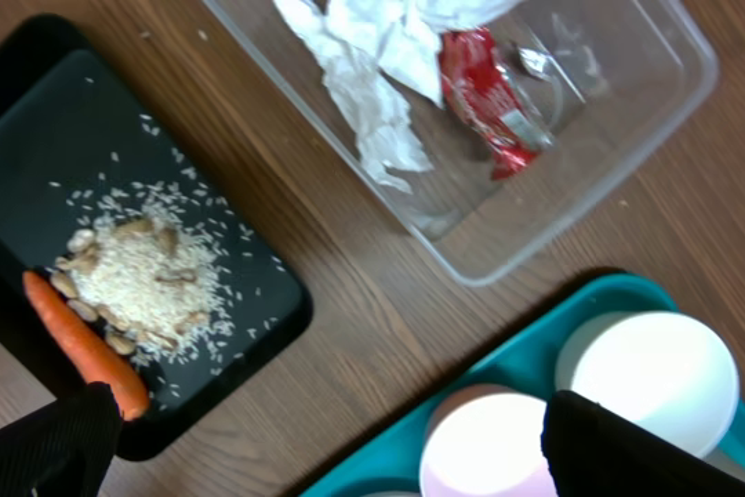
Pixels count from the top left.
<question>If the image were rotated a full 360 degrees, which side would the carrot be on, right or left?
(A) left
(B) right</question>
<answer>(A)</answer>
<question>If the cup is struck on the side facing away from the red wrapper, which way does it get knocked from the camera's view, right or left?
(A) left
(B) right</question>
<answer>(A)</answer>
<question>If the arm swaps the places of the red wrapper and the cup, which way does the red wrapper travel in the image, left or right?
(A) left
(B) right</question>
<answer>(B)</answer>
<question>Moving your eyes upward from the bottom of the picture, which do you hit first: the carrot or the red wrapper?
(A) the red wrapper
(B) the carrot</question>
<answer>(B)</answer>
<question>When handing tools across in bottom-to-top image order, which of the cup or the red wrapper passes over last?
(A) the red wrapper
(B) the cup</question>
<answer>(A)</answer>
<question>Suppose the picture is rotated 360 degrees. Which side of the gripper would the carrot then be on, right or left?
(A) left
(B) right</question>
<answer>(A)</answer>
